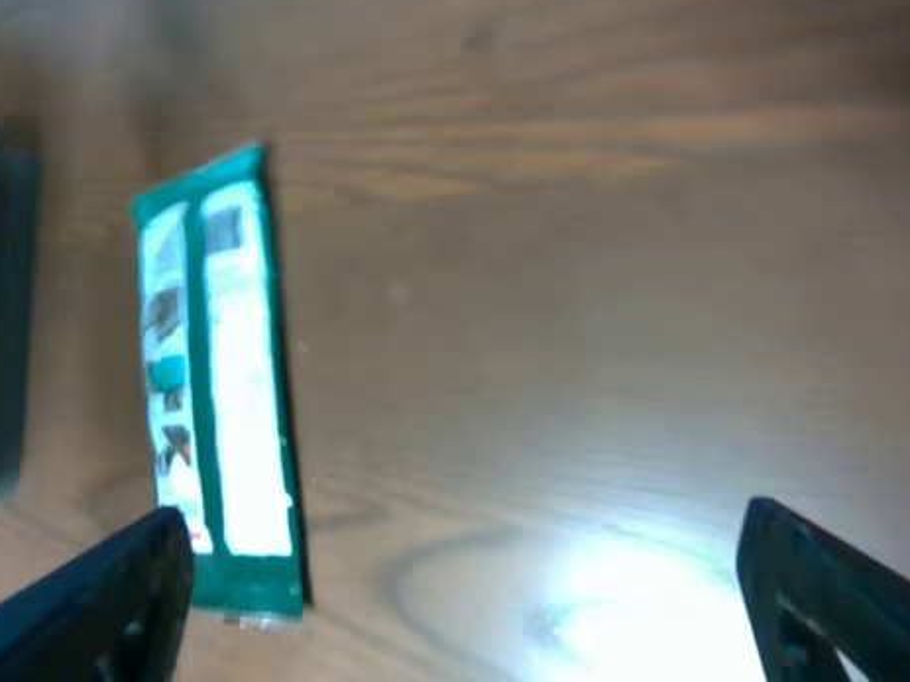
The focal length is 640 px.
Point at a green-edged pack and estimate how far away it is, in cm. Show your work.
Pixel: (213, 321)
Edge pixels: (197, 169), (238, 617)
Size in pixels = √((238 − 197)² + (617 − 169)²) = 450 px
Actual size ≈ 30.6 cm
Distance from the camera = focal length × actual size ÷ size in pixels = 640 × 30.6 ÷ 450 = 43.5 cm
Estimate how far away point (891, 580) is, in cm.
6.8
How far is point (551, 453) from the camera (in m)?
0.32
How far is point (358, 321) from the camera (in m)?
0.38
